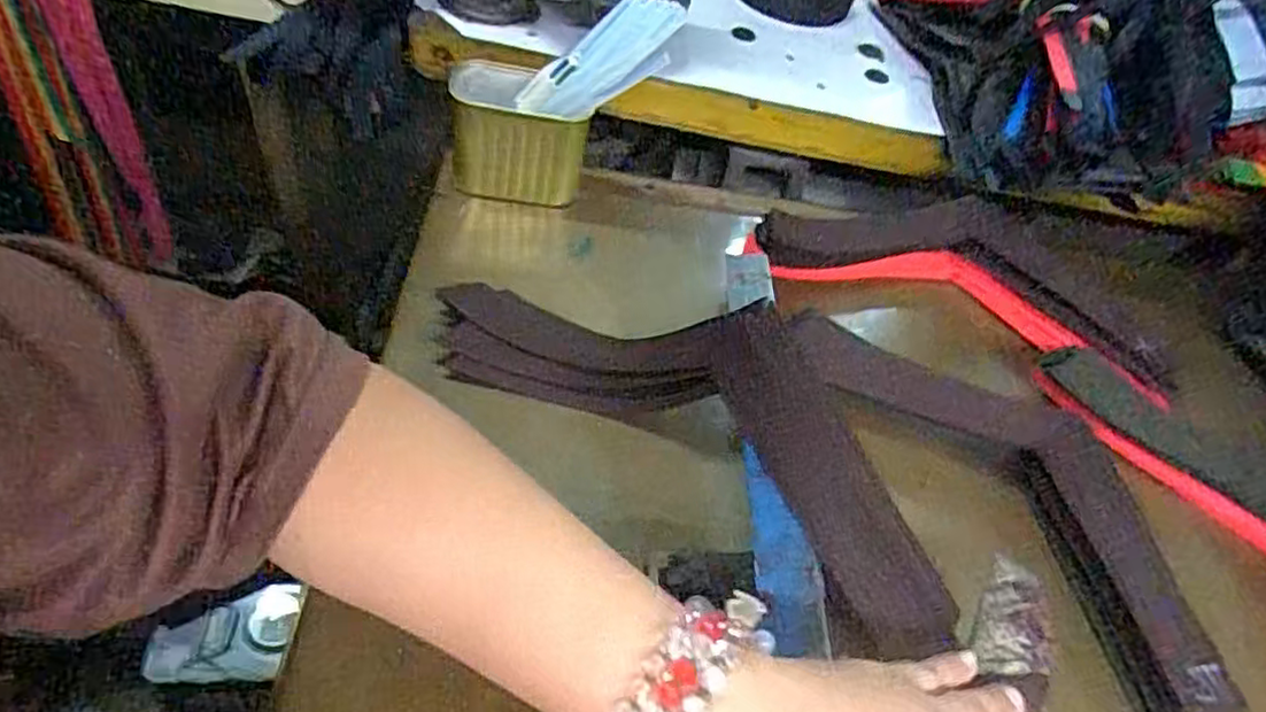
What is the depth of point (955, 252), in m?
0.56
